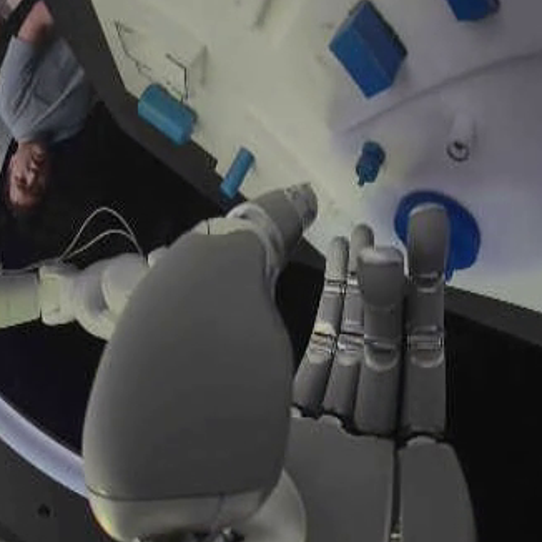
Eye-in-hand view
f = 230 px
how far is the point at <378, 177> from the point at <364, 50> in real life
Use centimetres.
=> approximately 9.7 cm
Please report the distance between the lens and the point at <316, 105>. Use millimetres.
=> approximately 115 mm
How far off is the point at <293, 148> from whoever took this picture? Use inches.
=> approximately 6.6 in
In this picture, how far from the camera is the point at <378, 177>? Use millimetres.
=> approximately 142 mm
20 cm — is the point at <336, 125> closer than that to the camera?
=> yes
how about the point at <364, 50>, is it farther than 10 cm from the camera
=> no
